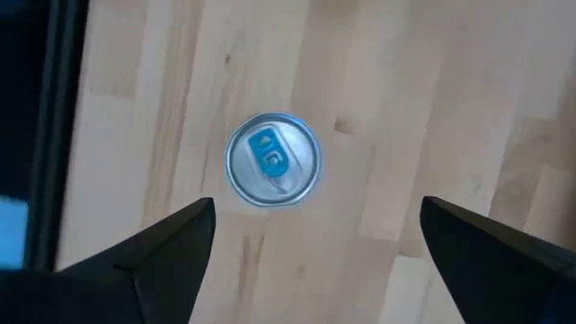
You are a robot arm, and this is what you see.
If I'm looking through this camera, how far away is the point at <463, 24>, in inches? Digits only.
11.5

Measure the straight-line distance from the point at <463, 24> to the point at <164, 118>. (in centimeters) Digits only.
30.1

